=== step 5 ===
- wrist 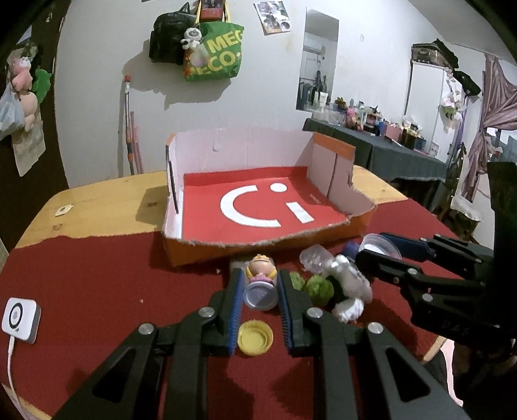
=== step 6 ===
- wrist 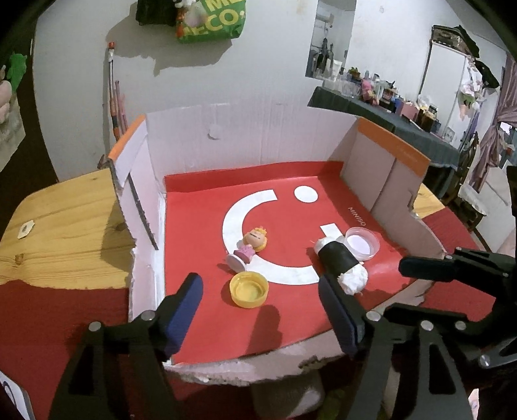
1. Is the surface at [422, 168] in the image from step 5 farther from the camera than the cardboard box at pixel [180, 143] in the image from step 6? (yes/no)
Yes
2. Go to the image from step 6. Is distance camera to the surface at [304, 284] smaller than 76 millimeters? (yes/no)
No
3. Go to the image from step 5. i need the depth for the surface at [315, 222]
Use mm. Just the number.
292
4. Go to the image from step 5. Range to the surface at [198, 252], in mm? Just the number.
193
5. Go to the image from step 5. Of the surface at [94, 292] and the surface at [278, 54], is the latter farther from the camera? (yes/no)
Yes
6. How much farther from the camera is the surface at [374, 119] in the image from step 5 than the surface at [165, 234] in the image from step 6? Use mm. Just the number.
1043
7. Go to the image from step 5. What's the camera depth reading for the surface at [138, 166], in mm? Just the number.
1135
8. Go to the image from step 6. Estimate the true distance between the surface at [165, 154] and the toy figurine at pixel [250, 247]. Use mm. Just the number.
141
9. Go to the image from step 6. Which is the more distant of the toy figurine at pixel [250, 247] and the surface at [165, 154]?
surface at [165, 154]
